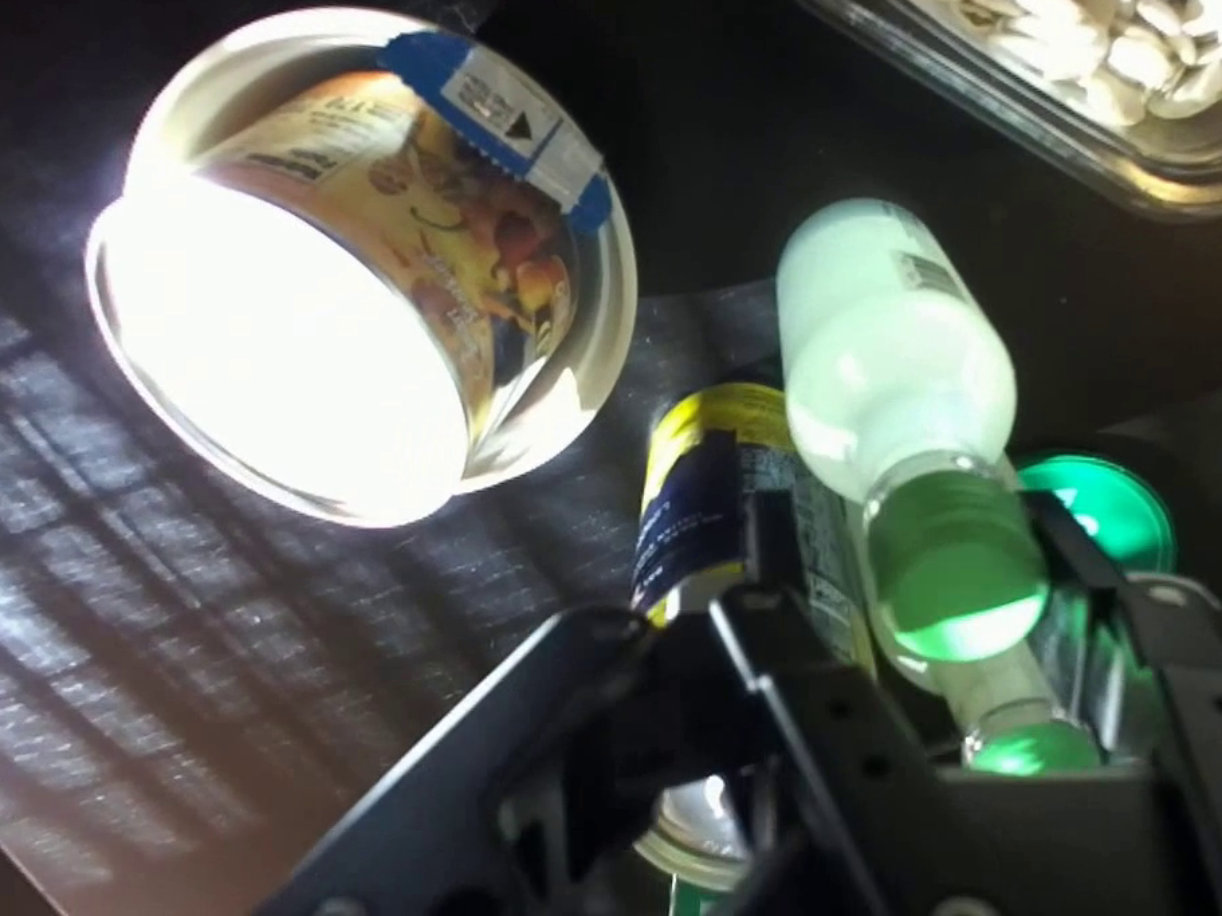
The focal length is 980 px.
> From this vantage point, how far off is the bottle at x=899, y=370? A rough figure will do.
About 18 centimetres.
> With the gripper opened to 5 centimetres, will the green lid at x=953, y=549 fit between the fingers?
yes
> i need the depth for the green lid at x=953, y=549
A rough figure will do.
15 centimetres or so.
